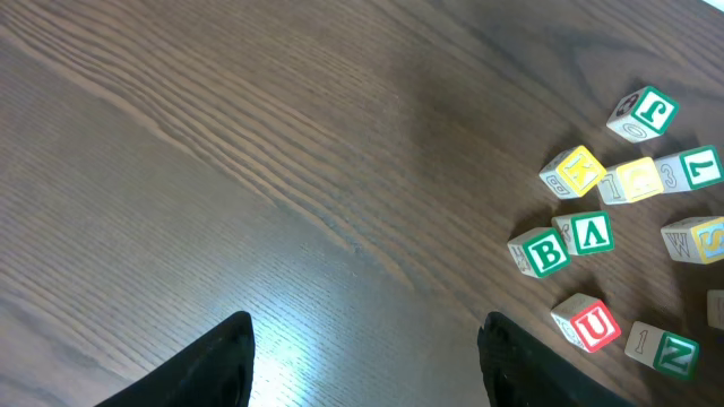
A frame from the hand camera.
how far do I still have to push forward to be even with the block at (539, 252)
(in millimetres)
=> Still 165 millimetres.
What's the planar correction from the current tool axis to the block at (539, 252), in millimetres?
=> Shift 134 millimetres right and 85 millimetres down.
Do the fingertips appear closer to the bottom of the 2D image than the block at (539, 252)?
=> Yes.
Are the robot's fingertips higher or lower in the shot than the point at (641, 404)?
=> In the shot, the robot's fingertips appear higher than the point at (641, 404).
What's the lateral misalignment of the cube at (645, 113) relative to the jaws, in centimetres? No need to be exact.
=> Approximately 22 centimetres right.
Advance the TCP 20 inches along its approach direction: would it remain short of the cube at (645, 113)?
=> No
